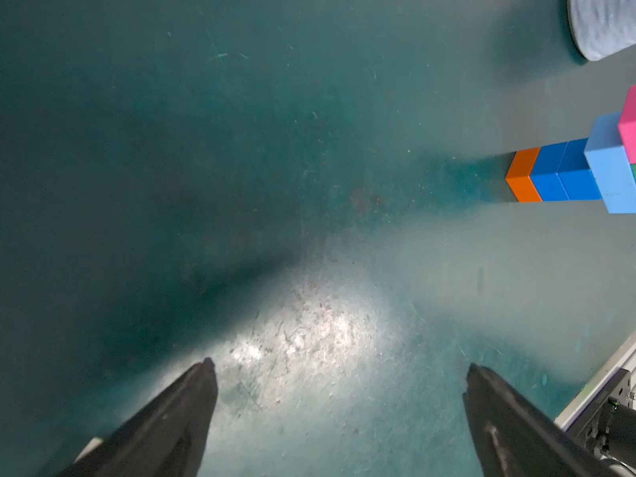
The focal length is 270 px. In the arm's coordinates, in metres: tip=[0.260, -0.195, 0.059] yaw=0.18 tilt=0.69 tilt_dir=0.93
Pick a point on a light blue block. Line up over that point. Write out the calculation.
Light blue block: at (608, 169)
Going straight down, the gripper lands at: (292, 335)
Offset right in the picture ≈ 0.192 m
Offset up in the picture ≈ 0.087 m
Picture right, in the arm's axes = (cos(yaw), sin(yaw)) = (cos(0.18), sin(0.18)) = (0.984, 0.179)
Picture up, in the arm's axes = (-sin(yaw), cos(yaw)) = (-0.179, 0.984)
Move = offset right × picture right + offset up × picture up = 0.192 × (0.984, 0.179) + 0.087 × (-0.179, 0.984) = (0.173, 0.120) m
Goal = tip + move = (0.260, -0.195) + (0.173, 0.120) = (0.433, -0.075) m
Distance to move = √(0.173² + 0.120²) = 0.211 m
Lined up to begin with (within 0.02 m)? 0.211 ≥ 0.02, so no
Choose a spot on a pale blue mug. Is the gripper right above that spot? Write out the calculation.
Pale blue mug: at (625, 25)
Going straight down, the gripper lands at: (292, 335)
Offset right in the picture ≈ 0.308 m
Offset up in the picture ≈ 0.228 m
Picture right, in the arm's axes = (cos(yaw), sin(yaw)) = (cos(0.18), sin(0.18)) = (0.984, 0.179)
Picture up, in the arm's axes = (-sin(yaw), cos(yaw)) = (-0.179, 0.984)
Move = offset right × picture right + offset up × picture up = 0.308 × (0.984, 0.179) + 0.228 × (-0.179, 0.984) = (0.262, 0.279) m
Goal = tip + move = (0.260, -0.195) + (0.262, 0.279) = (0.522, 0.084) m
Distance to move = √(0.262² + 0.279²) = 0.383 m
Lined up (within 0.02 m)? 0.383 ≥ 0.02, so no
